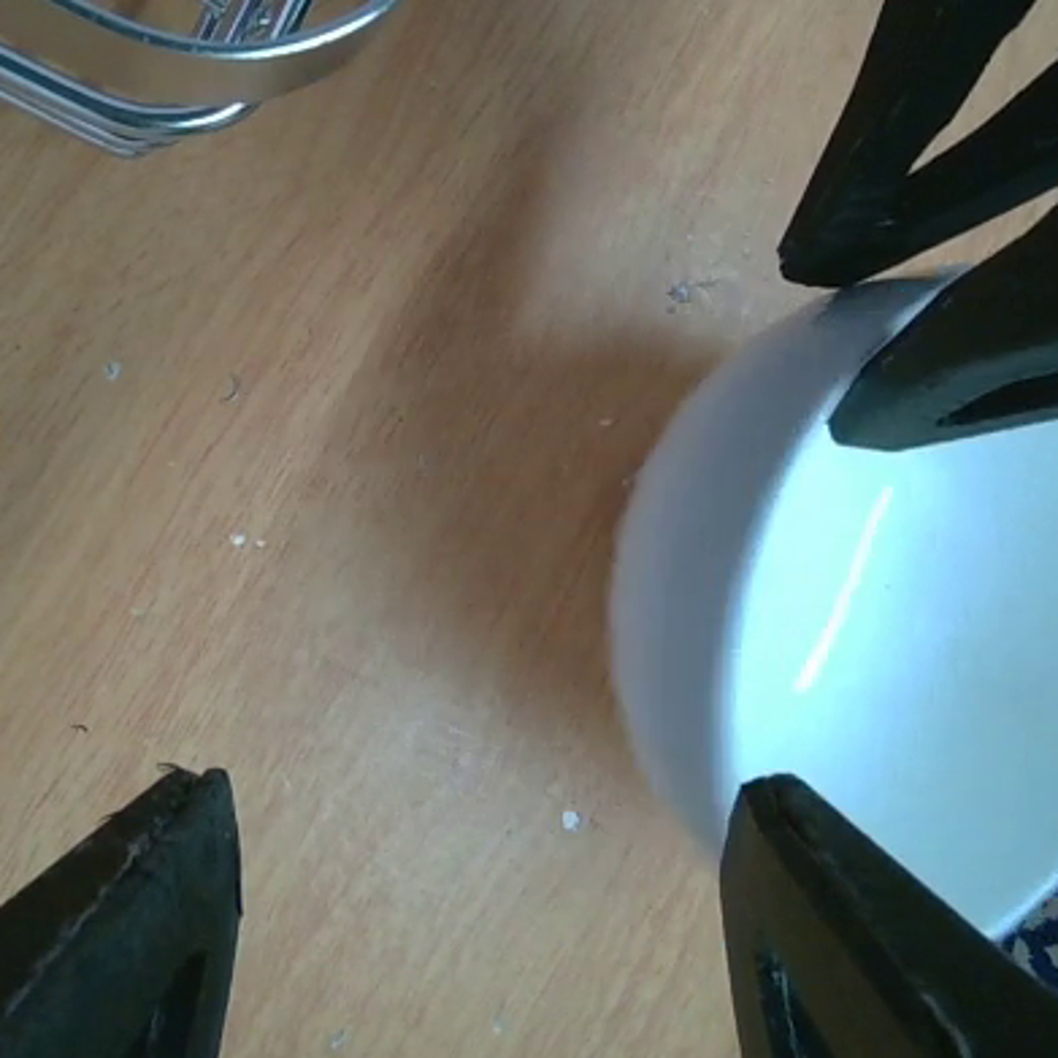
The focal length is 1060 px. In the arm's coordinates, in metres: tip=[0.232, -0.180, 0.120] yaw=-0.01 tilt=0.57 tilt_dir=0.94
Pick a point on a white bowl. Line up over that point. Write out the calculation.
White bowl: pixel (915, 629)
Going straight down, the gripper lands at: (275, 636)
Offset right in the picture ≈ 0.118 m
Offset up in the picture ≈ 0.001 m
Picture right, in the arm's axes = (cos(yaw), sin(yaw)) = (cos(-0.01), sin(-0.01)) = (1.000, -0.010)
Picture up, in the arm's axes = (-sin(yaw), cos(yaw)) = (0.010, 1.000)
Move = offset right · picture right + offset up · picture up = 0.118 · (1.000, -0.010) + 0.001 · (0.010, 1.000) = (0.118, 0.000) m
Target = tip + move = (0.232, -0.180) + (0.118, 0.000) = (0.350, -0.180) m
Length of the move = √(0.118² + 0.000²) = 0.118 m
Lined up before moving (within 0.02 m)? 0.118 ≥ 0.02, so no
